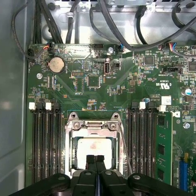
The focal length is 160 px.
(1) What distance separates the chip at <93, 144> from the camera?
Solution: 0.203 m
(2) Say the depth of the surface at <64, 39>.
Solution: 0.232 m
(3) The metal cover at <93, 127> — depth?
Solution: 0.206 m
(4) The surface at <47, 36> from the metal cover at <93, 127>, distance?
Solution: 0.143 m
(5) How far is the chip at <93, 144> away from the green motherboard at <91, 98>?
Solution: 0.059 m
(6) Tell me the distance from the viewpoint to the green motherboard at <91, 98>.
Solution: 0.214 m
